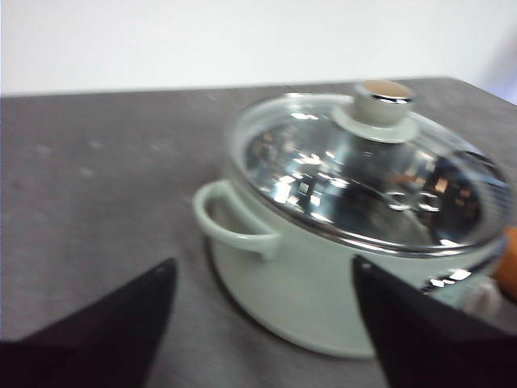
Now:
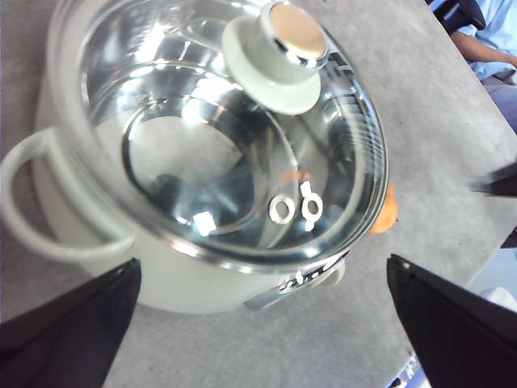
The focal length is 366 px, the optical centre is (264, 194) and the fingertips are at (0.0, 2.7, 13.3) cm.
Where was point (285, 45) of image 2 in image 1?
[378, 95]
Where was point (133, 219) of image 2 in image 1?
[280, 212]
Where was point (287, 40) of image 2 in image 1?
[379, 93]
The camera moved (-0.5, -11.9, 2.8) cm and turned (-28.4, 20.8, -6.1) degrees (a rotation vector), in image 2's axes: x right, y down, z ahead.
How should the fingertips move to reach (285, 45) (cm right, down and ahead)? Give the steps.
Same point in image 1: (378, 95)
Lens distortion: small
With the camera's turn undone = (378, 95) rotated by (28.4, -20.8, 6.1) degrees = (276, -129)
Shift in y = -129 − 45 = -174 px
Pixels from centre = -129 − 194 = -323 px
Depth = (focal length × move down − pixels from centre × move ahead) / shift = (366 × (-11.9) − (-323) × 2.8) / (-174) = (-4355.4 − (-904.4)) / (-174) = -3451 / (-174) = 19.8 cm
Right of the camera = (x − centre x) × depth / focal length = (285 − 264) × 19.8 / 366 = 1.1 cm
Down from the camera = (y − centre y) × depth / focal length = (45 − 194) × 19.8 / 366 = -8.1 cm
Offset = (right, down, depth) − fingertips = (1.1, -8.1, 19.8) − (0.0, 2.7, 13.3) = (1.1, -10.8, 6.5) cm
Is that point where the fingertips would close? no
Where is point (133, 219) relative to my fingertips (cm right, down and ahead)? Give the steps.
Same point in image 1: (280, 212)
Lens distortion: small
With the camera's turn undone = (280, 212) rotated by (28.4, -20.8, 6.1) degrees = (143, 6)
Shift in y = 6 − 219 = -213 px
Pixels from centre = 6 − 194 = -188 px
Depth = (focal length × move down − pixels from centre × move ahead) / shift = (366 × (-11.9) − (-188) × 2.8) / (-213) = (-4355.4 − (-526.4)) / (-213) = -3829 / (-213) = 18.0 cm
Right of the camera = (x − centre x) × depth / focal length = (133 − 264) × 18.0 / 366 = -6.4 cm
Down from the camera = (y − centre y) × depth / focal length = (219 − 194) × 18.0 / 366 = 1.2 cm
Offset = (right, down, depth) − fingertips = (-6.4, 1.2, 18.0) − (0.0, 2.7, 13.3) = (-6.4, -1.5, 4.7) cm
Is that point where the fingertips would close? no
